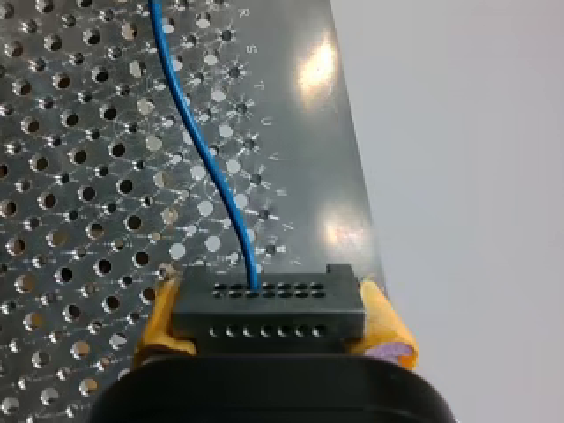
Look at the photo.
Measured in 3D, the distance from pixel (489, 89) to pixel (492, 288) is 12.0cm.
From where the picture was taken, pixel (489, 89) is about 32.6cm away.
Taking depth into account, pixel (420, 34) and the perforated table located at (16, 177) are 23.9cm apart.
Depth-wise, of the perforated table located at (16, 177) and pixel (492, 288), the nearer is the perforated table located at (16, 177).
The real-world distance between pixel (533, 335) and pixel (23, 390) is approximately 29.7cm.
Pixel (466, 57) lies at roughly 32.3cm from the camera.
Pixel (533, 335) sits 33.5cm from the camera.
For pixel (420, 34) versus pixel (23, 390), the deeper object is pixel (420, 34).
